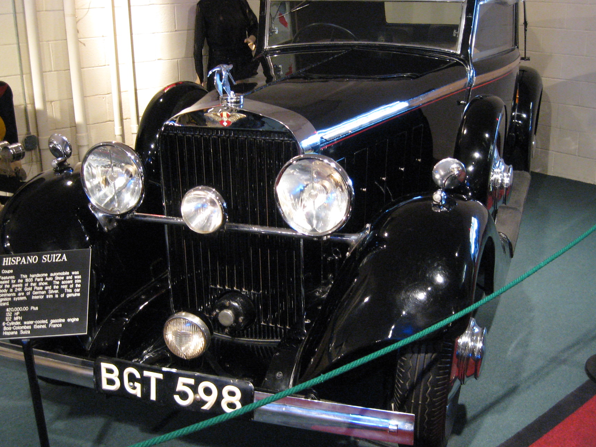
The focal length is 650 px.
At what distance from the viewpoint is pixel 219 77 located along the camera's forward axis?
8.70 feet

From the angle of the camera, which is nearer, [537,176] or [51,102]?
[51,102]

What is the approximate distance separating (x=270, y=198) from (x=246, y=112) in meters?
0.30

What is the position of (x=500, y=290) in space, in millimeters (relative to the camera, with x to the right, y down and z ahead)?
(655, 217, 2086)

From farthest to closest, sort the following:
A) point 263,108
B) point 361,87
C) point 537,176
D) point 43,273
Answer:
point 537,176, point 361,87, point 263,108, point 43,273

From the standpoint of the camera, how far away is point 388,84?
2762mm

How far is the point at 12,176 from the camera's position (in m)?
3.55

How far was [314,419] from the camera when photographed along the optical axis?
1827 mm

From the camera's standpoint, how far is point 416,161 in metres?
2.90

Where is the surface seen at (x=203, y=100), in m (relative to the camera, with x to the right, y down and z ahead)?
(-0.36, -0.47, 2.46)

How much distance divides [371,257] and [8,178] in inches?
93.5

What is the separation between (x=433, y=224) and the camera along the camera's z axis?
2053 millimetres

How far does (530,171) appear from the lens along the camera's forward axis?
460 centimetres

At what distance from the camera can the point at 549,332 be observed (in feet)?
10.1

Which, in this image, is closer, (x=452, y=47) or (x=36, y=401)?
(x=36, y=401)

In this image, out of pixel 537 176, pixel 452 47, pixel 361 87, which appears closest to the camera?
pixel 361 87

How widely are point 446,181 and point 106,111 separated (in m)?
3.48

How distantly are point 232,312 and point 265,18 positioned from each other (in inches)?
76.0

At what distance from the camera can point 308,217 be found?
2.04m

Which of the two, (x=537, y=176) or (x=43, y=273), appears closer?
(x=43, y=273)

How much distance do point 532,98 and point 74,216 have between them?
3061 millimetres

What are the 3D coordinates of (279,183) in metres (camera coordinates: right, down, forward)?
(-0.06, -0.12, 2.03)

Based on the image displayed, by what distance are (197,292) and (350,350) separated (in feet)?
2.52
